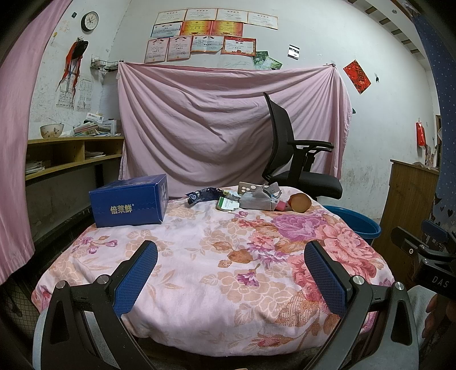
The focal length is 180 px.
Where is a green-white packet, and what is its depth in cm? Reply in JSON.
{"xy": [226, 204], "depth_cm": 40.5}
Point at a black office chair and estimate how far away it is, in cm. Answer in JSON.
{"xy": [296, 165], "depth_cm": 78.2}
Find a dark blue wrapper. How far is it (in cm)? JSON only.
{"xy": [203, 194], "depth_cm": 42.9}
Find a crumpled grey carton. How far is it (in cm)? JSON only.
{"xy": [254, 201], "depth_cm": 41.2}
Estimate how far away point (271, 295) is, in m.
0.165
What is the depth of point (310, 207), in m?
0.432
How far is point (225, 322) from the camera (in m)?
0.137
